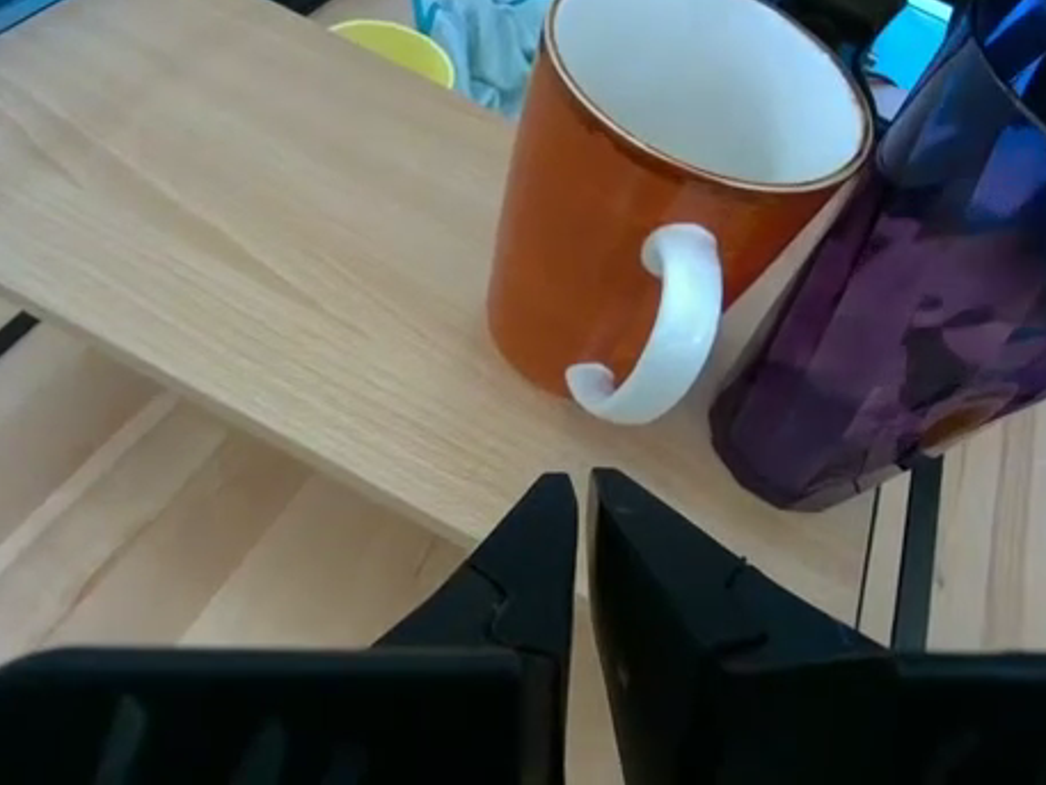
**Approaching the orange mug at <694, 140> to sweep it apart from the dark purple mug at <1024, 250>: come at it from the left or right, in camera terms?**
right

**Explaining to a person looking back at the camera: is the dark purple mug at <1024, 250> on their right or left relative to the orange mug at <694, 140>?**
left

